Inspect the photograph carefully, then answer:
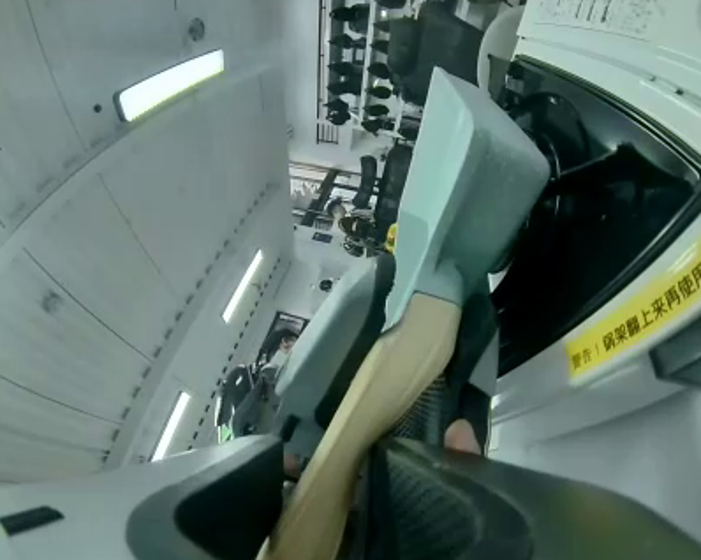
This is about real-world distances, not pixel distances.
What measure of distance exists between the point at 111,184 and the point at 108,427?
2.090m

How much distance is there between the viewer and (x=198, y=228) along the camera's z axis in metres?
2.646

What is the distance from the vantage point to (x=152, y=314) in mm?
2156

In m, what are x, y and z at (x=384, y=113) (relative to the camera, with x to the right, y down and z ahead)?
(0.362, -1.688, 2.518)

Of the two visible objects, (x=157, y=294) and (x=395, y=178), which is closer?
(x=395, y=178)

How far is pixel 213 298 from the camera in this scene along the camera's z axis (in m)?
3.027

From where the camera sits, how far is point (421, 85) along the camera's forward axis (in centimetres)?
132.0

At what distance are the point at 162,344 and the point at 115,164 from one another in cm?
181.9

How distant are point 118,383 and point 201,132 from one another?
250.0 cm

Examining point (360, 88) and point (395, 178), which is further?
point (360, 88)

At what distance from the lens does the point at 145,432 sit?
2.033 meters

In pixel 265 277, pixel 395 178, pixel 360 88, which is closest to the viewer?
pixel 395 178

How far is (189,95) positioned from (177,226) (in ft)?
3.909

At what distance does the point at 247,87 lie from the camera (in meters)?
2.729

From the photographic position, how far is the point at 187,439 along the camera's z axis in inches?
114.97

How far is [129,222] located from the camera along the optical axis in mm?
1701

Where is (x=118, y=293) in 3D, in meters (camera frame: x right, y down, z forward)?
(-1.864, 0.062, 1.713)
